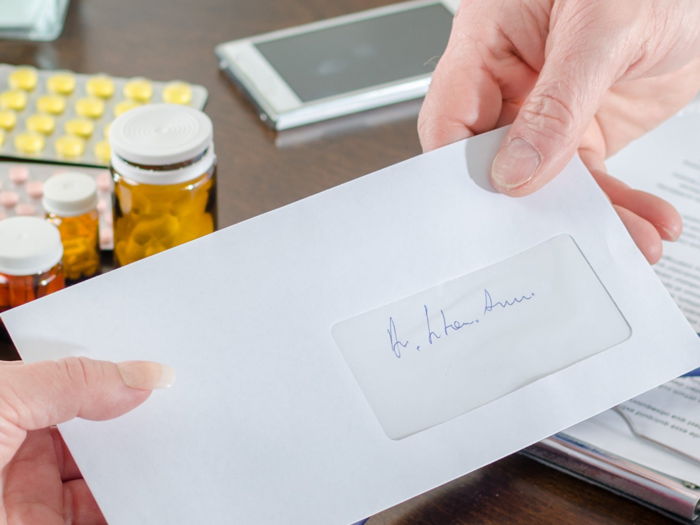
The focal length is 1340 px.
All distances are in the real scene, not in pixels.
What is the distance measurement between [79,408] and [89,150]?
14.0 inches

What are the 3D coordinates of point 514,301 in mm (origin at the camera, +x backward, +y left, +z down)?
(-599, -73, 18)

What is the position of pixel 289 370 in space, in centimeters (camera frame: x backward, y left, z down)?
(-55, 3, 4)

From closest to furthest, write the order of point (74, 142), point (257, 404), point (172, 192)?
point (257, 404)
point (172, 192)
point (74, 142)

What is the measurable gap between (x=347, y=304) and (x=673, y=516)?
18 cm

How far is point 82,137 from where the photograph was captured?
839 mm

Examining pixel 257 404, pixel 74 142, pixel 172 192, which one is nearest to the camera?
pixel 257 404

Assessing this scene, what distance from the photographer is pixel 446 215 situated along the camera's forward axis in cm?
60

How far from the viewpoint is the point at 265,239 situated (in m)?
0.57

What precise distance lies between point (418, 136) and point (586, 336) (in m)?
0.23

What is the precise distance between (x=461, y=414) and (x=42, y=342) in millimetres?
178

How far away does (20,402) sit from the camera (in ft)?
1.61

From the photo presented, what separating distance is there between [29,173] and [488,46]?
0.94ft

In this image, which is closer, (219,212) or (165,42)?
(219,212)

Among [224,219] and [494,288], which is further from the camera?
[224,219]

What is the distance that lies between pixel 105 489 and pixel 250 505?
2.2 inches

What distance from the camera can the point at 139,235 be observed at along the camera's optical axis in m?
0.71

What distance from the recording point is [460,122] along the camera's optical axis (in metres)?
0.71

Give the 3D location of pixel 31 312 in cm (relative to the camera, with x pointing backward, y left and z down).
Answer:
(-54, 13, 2)

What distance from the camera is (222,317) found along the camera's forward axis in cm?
55

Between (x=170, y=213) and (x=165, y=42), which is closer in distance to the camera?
(x=170, y=213)

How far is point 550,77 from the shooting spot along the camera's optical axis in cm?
66

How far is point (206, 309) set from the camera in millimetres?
550
